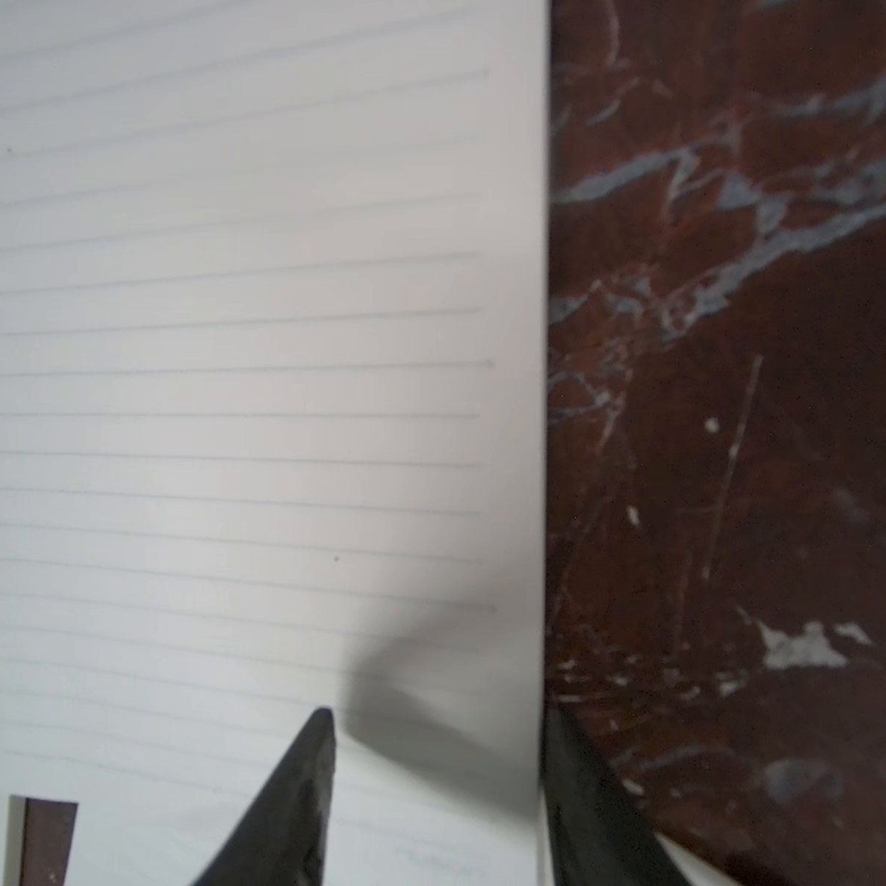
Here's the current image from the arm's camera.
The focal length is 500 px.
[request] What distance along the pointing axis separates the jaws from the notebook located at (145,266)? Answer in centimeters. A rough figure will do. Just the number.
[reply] 3
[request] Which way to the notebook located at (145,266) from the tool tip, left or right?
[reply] left
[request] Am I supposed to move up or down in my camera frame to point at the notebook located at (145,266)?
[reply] up
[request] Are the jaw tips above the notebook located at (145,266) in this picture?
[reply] no
